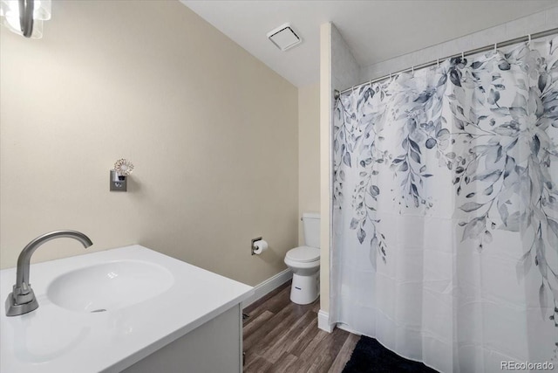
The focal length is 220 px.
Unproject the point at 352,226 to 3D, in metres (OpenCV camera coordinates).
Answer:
(0.52, 0.29, 1.57)

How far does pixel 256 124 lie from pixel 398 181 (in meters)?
1.28

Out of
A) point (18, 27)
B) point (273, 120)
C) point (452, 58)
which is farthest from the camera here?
point (273, 120)

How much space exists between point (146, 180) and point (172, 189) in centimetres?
17

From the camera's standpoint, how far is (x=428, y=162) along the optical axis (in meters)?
1.27

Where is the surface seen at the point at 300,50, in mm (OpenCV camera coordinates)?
(190, -1211, 1970)

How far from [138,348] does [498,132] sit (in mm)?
1642

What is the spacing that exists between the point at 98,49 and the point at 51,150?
1.85 feet

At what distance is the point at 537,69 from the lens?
1.04 meters

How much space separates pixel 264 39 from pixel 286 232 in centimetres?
183

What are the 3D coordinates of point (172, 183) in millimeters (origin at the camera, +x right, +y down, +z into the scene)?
(-691, -23, 1431)

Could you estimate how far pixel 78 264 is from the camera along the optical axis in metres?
0.94

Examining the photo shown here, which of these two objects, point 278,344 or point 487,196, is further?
point 278,344

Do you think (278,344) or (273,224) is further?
(273,224)

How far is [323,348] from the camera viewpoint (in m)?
1.45

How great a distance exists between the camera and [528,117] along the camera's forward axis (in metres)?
1.04

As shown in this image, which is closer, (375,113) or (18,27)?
(18,27)

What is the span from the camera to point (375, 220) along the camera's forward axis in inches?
57.8

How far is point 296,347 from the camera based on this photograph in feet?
4.80

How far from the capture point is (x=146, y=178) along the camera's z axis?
1.30 m

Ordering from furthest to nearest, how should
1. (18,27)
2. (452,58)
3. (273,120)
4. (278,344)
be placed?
1. (273,120)
2. (278,344)
3. (452,58)
4. (18,27)

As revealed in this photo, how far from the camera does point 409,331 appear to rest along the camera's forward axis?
4.36 feet

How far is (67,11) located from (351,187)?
70.8 inches
